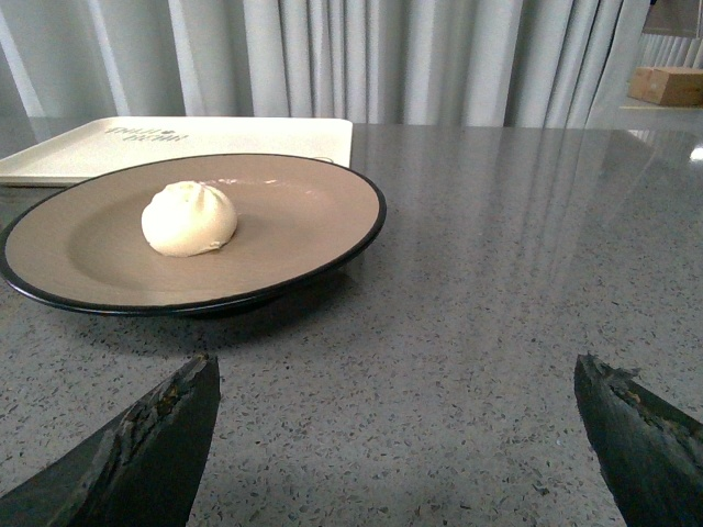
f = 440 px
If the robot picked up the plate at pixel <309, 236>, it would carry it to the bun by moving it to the left in the frame.
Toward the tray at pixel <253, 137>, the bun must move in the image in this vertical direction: up.
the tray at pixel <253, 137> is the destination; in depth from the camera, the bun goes farther
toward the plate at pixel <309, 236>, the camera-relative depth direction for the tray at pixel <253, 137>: closer
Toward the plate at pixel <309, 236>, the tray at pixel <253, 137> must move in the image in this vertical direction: down.
